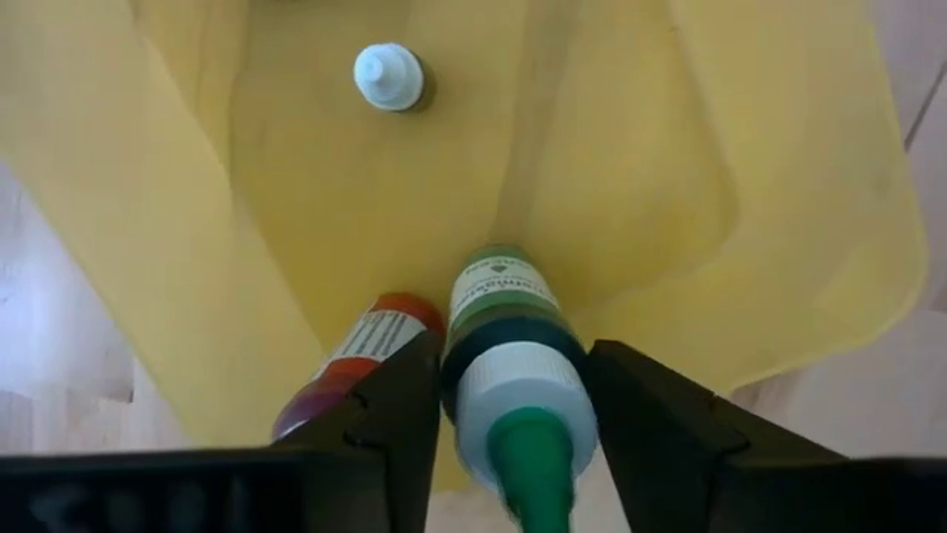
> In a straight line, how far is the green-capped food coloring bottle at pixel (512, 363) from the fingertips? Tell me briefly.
About 0.020m straight-line.
